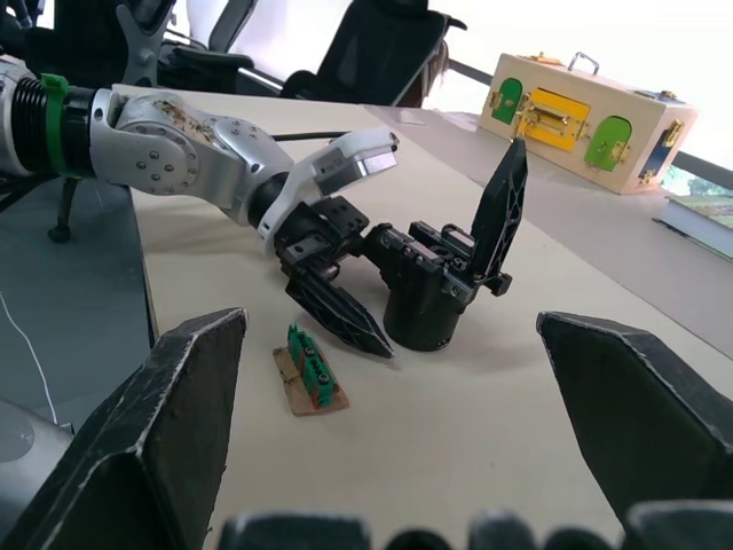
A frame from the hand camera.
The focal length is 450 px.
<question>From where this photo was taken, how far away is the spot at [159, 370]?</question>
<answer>6.8 cm</answer>
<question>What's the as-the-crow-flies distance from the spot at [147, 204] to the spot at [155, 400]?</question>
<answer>35.5 cm</answer>
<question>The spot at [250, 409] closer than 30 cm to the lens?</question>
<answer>yes</answer>
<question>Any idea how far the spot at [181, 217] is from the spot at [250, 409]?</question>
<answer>20.2 cm</answer>
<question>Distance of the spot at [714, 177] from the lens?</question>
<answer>84.5 cm</answer>
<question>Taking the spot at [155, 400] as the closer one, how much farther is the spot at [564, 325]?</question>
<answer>3.2 cm</answer>
